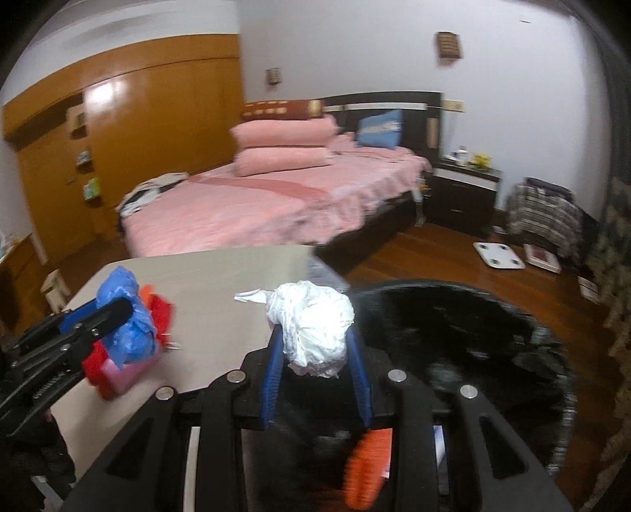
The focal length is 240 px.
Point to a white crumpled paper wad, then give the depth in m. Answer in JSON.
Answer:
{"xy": [315, 327], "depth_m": 0.106}

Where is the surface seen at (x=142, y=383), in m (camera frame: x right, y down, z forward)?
(-0.214, 0.143, 0.219)

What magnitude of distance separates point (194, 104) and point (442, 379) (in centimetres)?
368.2

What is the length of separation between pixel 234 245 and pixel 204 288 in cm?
36.4

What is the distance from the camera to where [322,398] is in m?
0.257

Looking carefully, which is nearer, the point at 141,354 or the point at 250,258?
the point at 141,354

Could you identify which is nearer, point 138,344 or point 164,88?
point 138,344

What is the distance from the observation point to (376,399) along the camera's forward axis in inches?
2.56

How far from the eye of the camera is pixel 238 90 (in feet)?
9.069

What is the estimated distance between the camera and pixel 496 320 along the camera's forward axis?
24.9cm

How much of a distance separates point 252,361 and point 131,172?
130.40 inches

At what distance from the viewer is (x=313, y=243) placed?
37.68 inches

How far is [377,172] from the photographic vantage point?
4.097ft

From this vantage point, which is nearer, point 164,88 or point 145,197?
point 145,197

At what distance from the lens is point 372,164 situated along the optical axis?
1.397 metres

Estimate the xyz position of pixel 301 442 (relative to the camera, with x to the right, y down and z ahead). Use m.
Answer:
(-0.012, 0.145, 0.165)

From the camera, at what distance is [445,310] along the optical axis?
0.989 ft

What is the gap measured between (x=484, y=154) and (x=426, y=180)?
53.6 cm

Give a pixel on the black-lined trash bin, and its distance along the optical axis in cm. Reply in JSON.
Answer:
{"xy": [473, 335], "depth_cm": 27.7}
